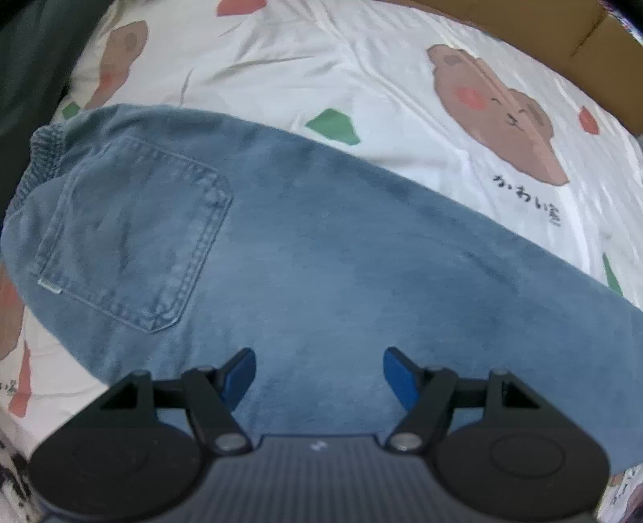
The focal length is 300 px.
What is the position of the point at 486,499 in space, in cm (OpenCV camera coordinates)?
(3.3, 4.3, 3.9)

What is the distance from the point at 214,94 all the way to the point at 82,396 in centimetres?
33.8

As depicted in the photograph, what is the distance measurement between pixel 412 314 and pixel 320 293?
0.074 meters

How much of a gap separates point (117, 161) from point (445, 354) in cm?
32.2

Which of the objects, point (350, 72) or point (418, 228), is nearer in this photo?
point (418, 228)

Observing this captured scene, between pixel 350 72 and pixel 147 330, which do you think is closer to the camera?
pixel 147 330

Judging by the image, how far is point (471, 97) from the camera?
282 mm

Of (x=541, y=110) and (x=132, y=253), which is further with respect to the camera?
(x=541, y=110)

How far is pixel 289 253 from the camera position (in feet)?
0.752

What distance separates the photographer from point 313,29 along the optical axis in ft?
0.930

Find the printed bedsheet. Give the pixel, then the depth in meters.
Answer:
(361, 80), 0.277 meters

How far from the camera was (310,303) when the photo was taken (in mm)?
224

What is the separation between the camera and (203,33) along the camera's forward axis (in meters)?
0.258

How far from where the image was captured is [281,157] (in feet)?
0.768

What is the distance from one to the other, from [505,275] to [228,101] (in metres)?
0.320

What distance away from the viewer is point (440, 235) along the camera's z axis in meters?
0.236

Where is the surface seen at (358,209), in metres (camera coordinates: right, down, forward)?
(0.033, -0.054, 0.236)

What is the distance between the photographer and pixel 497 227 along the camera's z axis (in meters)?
0.236
